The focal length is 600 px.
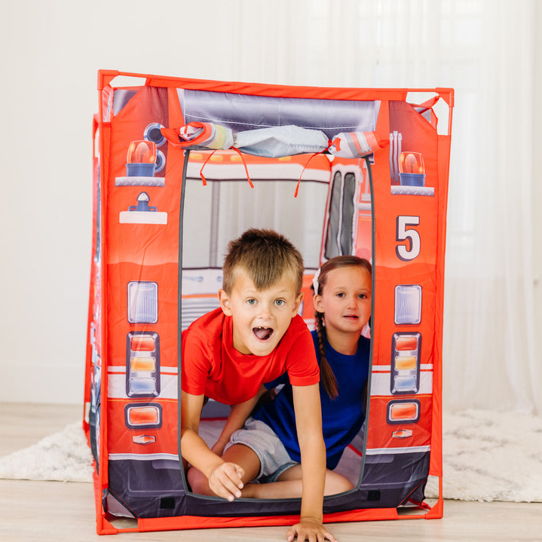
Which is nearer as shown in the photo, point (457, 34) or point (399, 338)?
point (399, 338)

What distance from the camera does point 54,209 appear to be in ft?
9.07

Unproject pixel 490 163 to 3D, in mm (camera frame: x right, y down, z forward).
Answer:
(977, -480, 2693)

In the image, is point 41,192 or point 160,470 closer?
point 160,470

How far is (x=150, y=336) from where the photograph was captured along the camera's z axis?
1438 mm

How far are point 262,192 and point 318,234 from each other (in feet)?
0.95

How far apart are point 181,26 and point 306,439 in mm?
2014

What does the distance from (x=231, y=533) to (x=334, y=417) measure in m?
0.49

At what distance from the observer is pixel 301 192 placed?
2.50 meters

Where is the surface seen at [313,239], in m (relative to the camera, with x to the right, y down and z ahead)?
(0.18, -0.13, 2.51)

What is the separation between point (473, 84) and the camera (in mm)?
2694

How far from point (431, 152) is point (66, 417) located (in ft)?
6.02

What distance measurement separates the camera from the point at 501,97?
8.72 feet

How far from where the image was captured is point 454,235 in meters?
2.71

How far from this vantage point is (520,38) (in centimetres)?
264

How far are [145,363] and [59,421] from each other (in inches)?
48.6

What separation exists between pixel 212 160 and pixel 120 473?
1.28 metres

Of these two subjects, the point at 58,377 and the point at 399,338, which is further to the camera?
the point at 58,377

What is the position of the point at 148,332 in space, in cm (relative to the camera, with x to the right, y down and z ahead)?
(-29, 15, 144)

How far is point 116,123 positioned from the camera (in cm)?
142

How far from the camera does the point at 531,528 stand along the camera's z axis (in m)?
1.55
